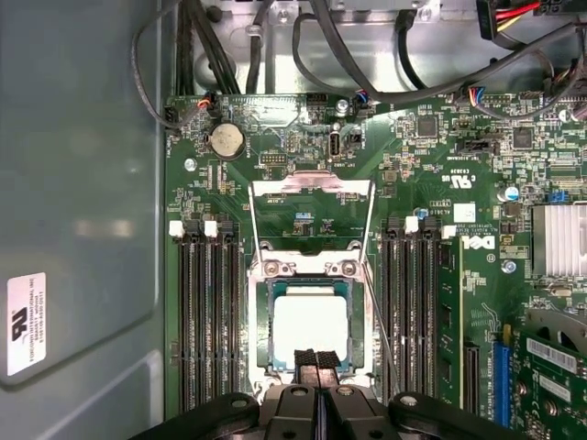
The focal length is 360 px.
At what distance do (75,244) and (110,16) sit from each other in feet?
0.356

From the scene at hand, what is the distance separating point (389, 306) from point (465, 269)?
0.052 metres

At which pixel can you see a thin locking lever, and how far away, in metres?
(380, 316), 0.217 metres

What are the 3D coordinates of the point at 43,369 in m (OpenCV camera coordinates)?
(-0.087, 0.051, 0.124)

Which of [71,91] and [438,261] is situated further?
[438,261]

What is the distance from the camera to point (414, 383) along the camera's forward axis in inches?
8.60

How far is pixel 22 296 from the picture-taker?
115mm

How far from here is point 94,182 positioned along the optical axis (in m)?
0.156

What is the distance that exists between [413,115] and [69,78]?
0.596ft

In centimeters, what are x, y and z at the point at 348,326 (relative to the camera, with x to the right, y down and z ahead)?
(3.3, 6.1, 21.8)

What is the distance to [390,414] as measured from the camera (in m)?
0.103

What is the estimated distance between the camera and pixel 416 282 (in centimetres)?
21.7

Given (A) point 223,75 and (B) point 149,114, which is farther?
(A) point 223,75

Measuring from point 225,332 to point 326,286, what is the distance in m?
0.069

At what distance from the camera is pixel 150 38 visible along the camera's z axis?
210 mm

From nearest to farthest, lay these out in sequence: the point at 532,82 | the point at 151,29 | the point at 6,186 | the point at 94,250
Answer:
1. the point at 6,186
2. the point at 94,250
3. the point at 151,29
4. the point at 532,82

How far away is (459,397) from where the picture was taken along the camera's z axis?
0.189 meters

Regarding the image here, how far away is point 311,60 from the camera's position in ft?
0.785

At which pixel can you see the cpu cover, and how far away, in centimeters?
[312, 185], 22.0 centimeters
